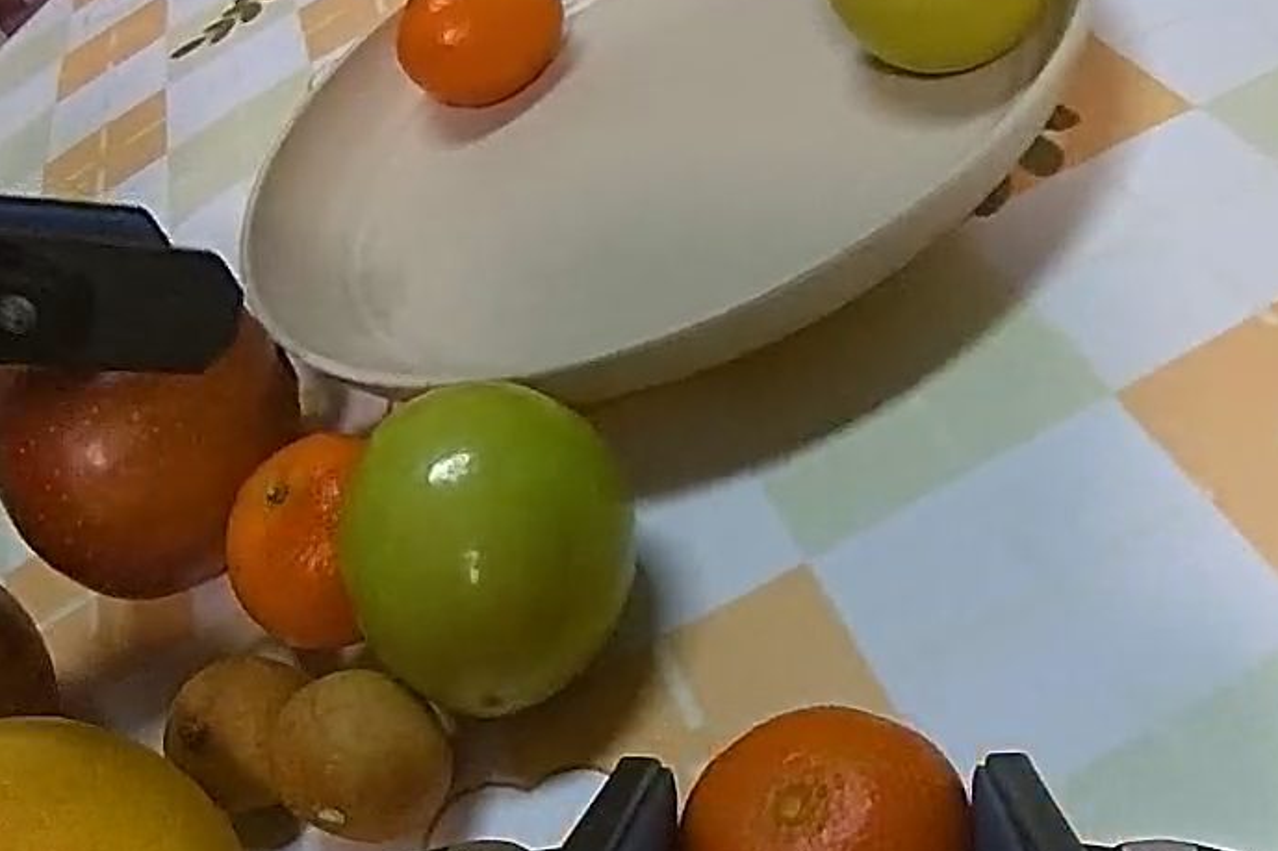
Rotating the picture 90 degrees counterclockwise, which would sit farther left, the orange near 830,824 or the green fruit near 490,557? the green fruit
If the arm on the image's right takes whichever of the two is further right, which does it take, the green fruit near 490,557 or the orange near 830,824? the orange
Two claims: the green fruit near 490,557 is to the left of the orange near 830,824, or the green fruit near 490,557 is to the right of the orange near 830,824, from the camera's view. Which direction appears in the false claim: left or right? right
